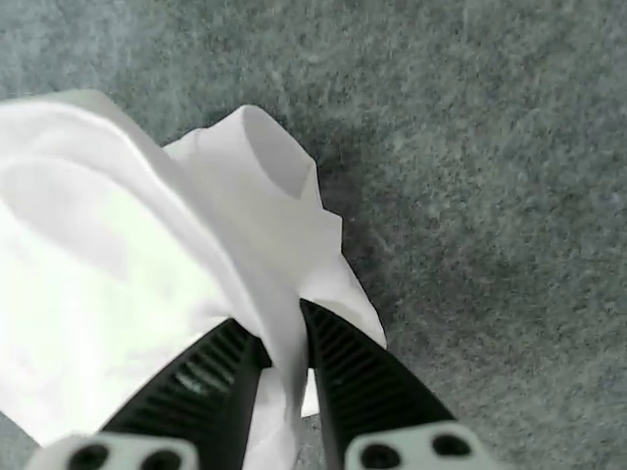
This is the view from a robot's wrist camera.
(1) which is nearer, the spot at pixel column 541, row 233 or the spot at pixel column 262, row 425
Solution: The spot at pixel column 262, row 425
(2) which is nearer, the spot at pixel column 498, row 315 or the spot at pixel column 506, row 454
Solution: The spot at pixel column 498, row 315
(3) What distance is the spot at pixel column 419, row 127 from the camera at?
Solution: Approx. 16.0 cm
